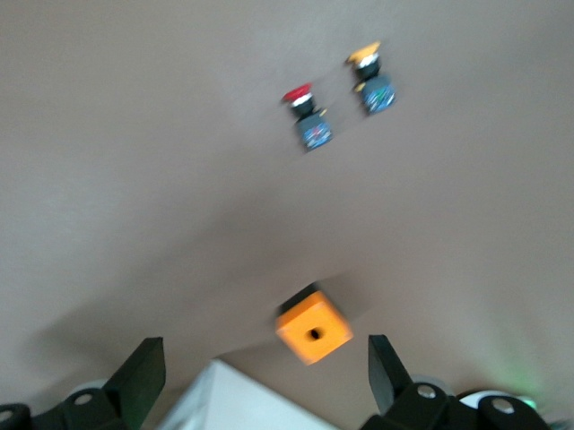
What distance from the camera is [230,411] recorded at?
1.591 feet

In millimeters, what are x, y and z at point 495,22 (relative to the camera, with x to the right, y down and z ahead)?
(262, -246, 437)

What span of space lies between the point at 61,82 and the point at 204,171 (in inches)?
8.16

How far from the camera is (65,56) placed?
0.428m

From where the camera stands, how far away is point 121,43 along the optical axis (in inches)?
16.76

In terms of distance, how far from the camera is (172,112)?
0.452m

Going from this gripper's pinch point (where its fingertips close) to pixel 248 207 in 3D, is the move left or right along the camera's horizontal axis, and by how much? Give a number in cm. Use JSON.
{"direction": "left", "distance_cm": 4.7}

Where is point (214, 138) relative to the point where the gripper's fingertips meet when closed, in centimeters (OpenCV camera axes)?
(-8.9, -16.4, 30.0)

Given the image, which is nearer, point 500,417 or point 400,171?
point 500,417

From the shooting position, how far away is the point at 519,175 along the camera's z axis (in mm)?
497

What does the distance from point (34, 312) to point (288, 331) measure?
39.2cm

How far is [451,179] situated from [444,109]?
9.9 cm

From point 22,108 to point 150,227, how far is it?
0.218 metres

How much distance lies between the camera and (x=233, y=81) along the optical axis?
0.444 metres

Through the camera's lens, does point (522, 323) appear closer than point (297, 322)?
No

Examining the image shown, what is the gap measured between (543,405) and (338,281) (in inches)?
18.30

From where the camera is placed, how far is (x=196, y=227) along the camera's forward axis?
50.1 cm

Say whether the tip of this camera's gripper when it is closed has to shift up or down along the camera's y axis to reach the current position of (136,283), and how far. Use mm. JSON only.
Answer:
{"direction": "down", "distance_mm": 42}

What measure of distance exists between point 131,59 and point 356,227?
373mm

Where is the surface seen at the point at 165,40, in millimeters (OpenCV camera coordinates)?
(-153, -218, 427)

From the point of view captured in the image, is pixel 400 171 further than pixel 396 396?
Yes

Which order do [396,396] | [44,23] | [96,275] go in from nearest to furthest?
[396,396], [44,23], [96,275]

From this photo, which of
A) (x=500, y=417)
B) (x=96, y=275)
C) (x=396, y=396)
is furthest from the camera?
(x=96, y=275)

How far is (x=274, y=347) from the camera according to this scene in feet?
1.851

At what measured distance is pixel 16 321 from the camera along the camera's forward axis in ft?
1.738

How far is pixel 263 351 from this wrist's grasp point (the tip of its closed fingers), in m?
0.434

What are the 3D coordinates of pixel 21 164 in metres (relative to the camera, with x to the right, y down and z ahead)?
(-0.360, -0.070, 0.463)
